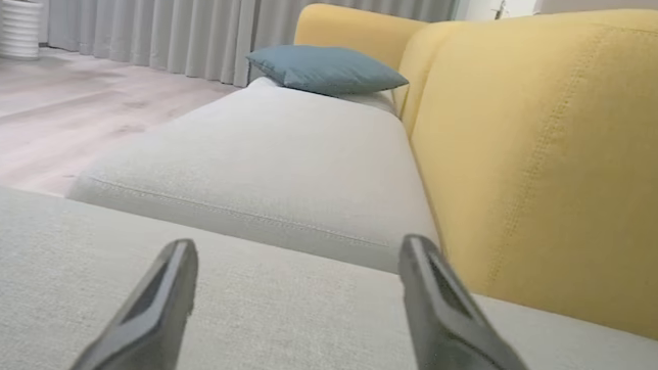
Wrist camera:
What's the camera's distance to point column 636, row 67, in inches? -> 21.6 inches
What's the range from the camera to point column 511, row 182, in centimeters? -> 61.7 centimeters
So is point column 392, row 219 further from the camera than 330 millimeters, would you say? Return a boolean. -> true
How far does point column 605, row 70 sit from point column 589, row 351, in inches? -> 11.7 inches
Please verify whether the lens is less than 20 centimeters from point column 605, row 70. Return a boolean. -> false
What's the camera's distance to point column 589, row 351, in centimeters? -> 44.2 centimeters
